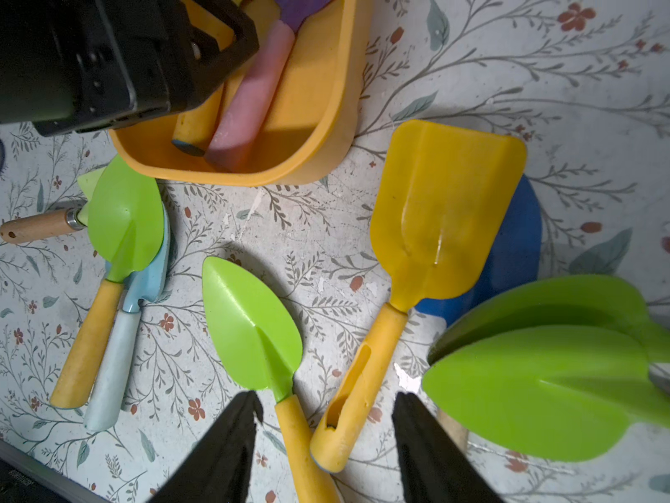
Between the spot at (342, 484) and the spot at (18, 143), what's closest to the camera? Answer: The spot at (342, 484)
How far away from the viewer does the spot at (130, 194) sit in cm? No need to be exact. Answer: 25 cm
Compute the depth of the spot at (503, 148) in camera coordinates. Give it in cm. No need to be exact. Answer: 14 cm
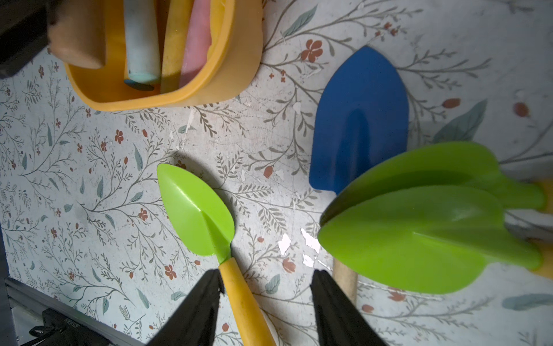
Between the spot at (174, 293) and the spot at (489, 120), what's closest to the camera? Answer: The spot at (489, 120)
How far away from the viewer does the spot at (176, 214) sit in cm? No need to be exact. Answer: 21 cm
Compute the depth of the spot at (350, 280) in camera coordinates. Give it in cm. No need to be exact. Answer: 13 cm
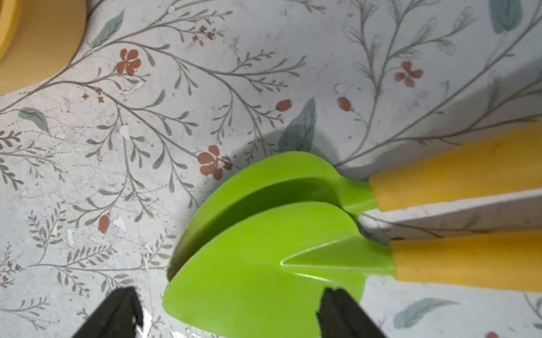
Between the spot at (246, 59) and the spot at (324, 307), what's closest to the camera? Answer: The spot at (324, 307)
How far away from the viewer does the spot at (122, 170) sit in cm? No need to be exact. Answer: 19 cm
Compute the depth of the spot at (85, 47) in camera coordinates. Give it in cm. No need to be exact. Answer: 18 cm
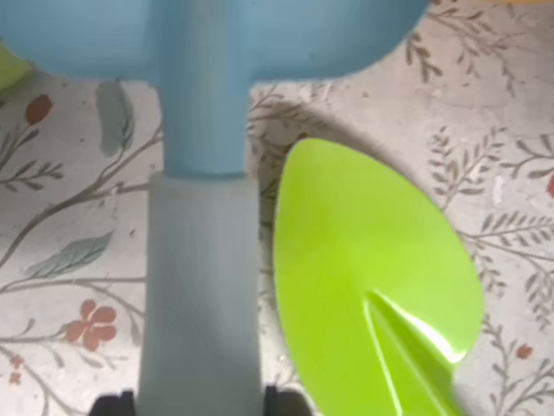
Between the spot at (115, 287) and the spot at (499, 411), what's closest to the camera? Answer: The spot at (115, 287)
How far away from the viewer does the spot at (100, 206) sit in cm? No need to be exact. Answer: 17 cm
Compute the depth of the spot at (44, 161) in camera coordinates. Give it in cm. No need to be exact. Answer: 16 cm
